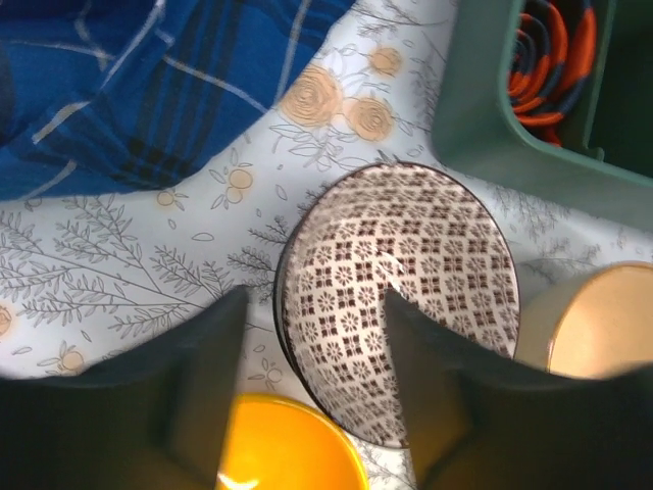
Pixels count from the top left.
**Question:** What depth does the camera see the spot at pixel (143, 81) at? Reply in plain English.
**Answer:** Looks like 6.7 inches.

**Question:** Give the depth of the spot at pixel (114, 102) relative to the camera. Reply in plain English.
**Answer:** Roughly 6.0 inches from the viewpoint.

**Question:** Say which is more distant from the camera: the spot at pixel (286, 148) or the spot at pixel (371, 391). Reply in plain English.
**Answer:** The spot at pixel (286, 148) is deeper.

